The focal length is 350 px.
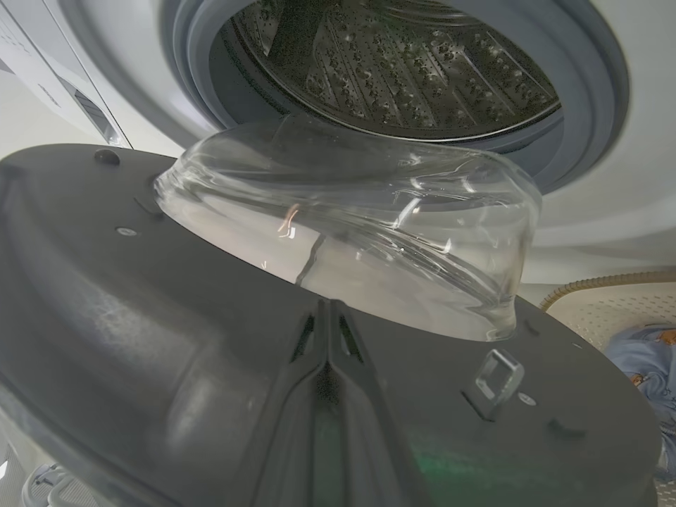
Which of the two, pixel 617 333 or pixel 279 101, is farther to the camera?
pixel 617 333

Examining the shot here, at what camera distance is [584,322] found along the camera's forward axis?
1.496 ft

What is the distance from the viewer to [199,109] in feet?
1.010

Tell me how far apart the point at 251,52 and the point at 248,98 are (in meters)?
0.045

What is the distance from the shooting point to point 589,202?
0.327 metres

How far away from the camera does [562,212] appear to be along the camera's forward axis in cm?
36.0

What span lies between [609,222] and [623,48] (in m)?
0.247

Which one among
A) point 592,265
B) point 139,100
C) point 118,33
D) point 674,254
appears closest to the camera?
point 118,33

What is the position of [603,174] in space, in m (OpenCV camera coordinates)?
(0.205, -0.061, 0.277)

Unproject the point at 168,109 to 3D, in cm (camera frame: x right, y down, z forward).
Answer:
(-16.2, -13.8, 32.0)

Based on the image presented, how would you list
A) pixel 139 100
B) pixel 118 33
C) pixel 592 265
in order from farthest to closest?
pixel 592 265, pixel 139 100, pixel 118 33

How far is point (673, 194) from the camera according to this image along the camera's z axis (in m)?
0.272

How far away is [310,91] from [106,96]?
0.690 ft

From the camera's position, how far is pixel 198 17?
0.186 m

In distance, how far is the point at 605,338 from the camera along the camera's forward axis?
18.13 inches

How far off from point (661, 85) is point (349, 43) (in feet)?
1.289

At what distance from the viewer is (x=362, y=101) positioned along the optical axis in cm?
44.0

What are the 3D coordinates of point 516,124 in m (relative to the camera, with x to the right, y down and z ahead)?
(0.179, -0.129, 0.358)

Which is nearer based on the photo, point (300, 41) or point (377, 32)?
point (300, 41)

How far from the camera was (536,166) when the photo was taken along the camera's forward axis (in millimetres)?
305

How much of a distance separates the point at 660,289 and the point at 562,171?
237 millimetres

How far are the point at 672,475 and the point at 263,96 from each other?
21.65 inches

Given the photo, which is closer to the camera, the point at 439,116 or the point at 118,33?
the point at 118,33
